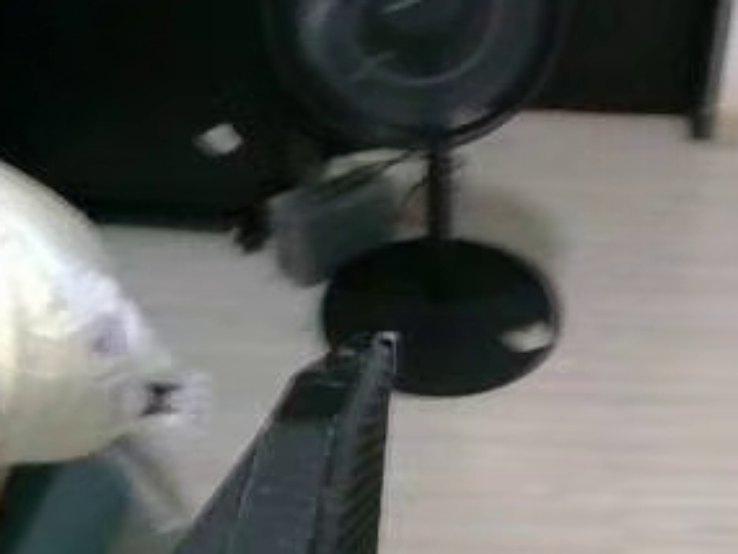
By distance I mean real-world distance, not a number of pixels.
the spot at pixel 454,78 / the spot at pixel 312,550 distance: 113 cm
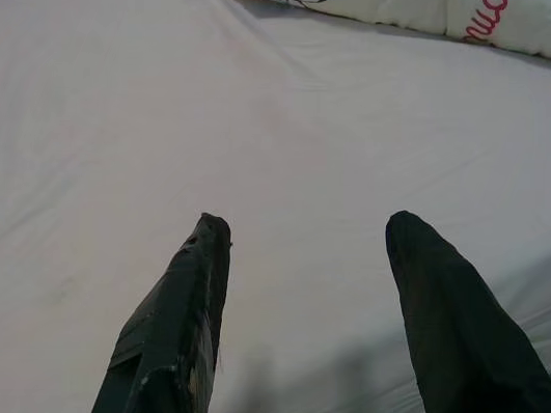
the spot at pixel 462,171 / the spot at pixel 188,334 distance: 28 cm
